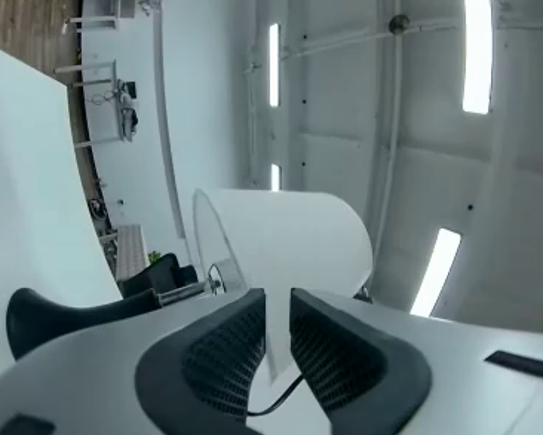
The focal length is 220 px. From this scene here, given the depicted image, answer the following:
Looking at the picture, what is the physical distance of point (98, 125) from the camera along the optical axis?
8.914 feet

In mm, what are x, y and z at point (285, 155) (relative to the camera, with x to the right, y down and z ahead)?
(233, -1020, 3580)

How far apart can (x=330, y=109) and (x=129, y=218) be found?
3771 millimetres

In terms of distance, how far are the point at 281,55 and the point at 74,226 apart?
3232 mm

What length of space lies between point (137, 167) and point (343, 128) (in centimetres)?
333.1

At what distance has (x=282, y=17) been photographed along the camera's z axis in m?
2.70

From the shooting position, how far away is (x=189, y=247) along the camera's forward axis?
445.5 cm

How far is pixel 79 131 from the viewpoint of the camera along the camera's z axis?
2405 mm

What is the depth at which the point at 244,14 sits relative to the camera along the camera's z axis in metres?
3.14

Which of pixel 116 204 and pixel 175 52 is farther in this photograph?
pixel 116 204

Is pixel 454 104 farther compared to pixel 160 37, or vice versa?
pixel 160 37

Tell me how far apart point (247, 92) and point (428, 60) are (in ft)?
10.30

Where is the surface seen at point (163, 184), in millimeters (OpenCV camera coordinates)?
(-1918, -539, 3759)

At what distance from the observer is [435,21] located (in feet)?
4.68

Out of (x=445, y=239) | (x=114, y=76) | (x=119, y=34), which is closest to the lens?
(x=445, y=239)

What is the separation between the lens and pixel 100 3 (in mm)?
1889

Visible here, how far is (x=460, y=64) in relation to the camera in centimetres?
147.2
